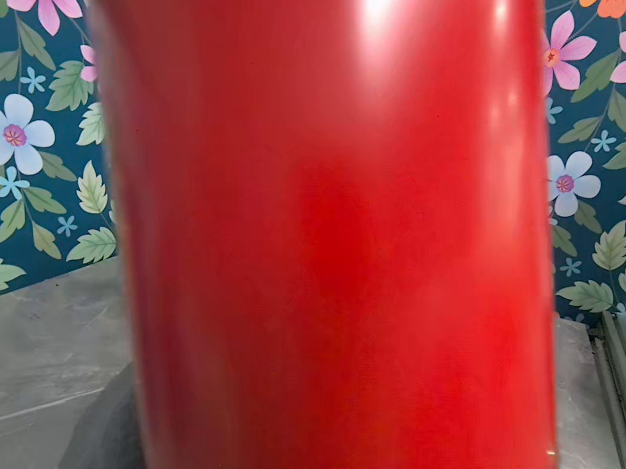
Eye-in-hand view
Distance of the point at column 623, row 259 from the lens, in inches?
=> Somewhere near 20.9 inches.
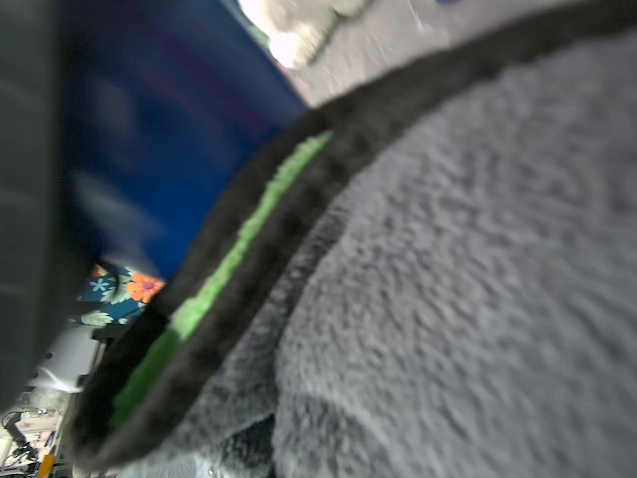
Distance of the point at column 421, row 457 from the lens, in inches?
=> Somewhere near 2.3 inches.
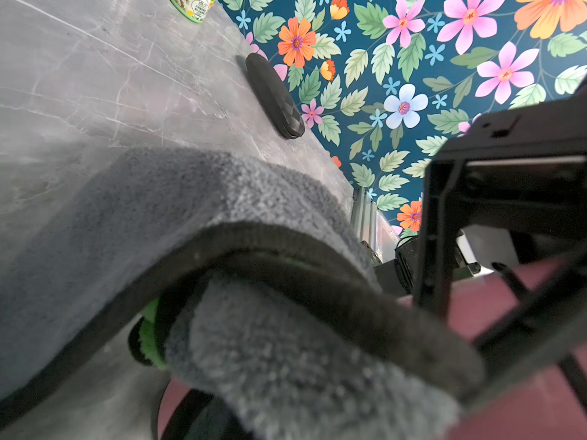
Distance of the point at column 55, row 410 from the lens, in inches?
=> Somewhere near 4.7 inches.
